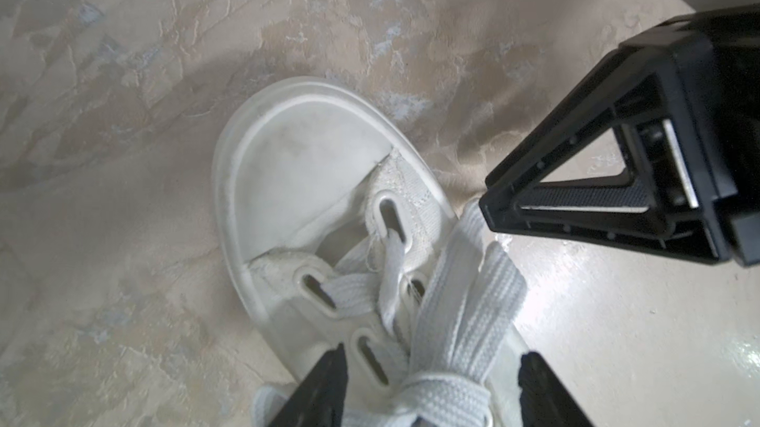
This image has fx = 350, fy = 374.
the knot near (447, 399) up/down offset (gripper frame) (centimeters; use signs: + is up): -1.6
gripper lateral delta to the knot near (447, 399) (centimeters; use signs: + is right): 0.5
